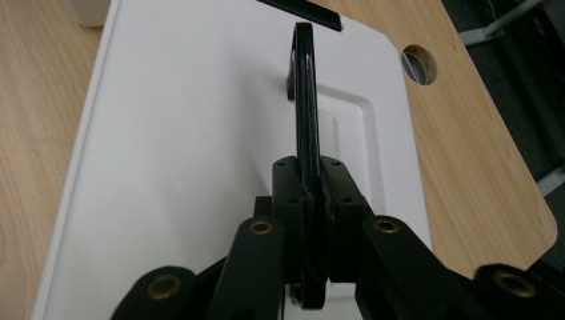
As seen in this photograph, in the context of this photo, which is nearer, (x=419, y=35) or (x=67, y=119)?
(x=67, y=119)

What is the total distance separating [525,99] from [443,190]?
5.004ft

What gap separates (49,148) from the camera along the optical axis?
0.635 feet

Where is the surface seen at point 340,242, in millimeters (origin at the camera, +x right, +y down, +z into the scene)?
(16, 22, 77)

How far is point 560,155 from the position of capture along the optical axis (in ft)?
4.53

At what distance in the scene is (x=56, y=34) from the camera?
210 millimetres

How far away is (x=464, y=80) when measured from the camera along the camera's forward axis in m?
0.34

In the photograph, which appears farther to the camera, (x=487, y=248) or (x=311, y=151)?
(x=487, y=248)

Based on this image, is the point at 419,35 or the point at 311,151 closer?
the point at 311,151

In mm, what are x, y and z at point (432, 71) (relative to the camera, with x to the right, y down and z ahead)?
(174, -102, 334)

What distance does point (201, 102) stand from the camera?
167 mm

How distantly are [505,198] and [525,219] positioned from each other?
0.118 feet

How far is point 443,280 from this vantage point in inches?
2.08

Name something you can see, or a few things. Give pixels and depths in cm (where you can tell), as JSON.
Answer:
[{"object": "upright handle", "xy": [304, 100], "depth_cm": 10.6}, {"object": "lid", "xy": [200, 132]}]

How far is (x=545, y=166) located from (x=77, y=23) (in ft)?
5.81

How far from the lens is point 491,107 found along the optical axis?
1.133 ft

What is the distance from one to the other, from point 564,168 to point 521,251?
1.45 metres

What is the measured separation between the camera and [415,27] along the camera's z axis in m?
0.33
